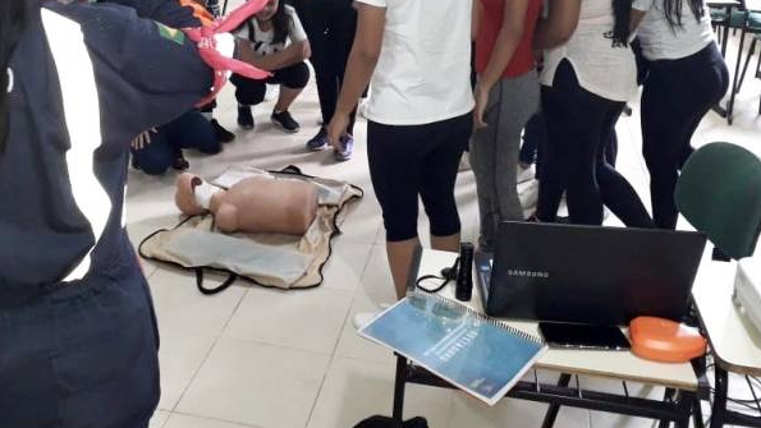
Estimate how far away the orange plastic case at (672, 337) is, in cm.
152.3
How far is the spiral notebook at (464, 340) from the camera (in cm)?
154.7
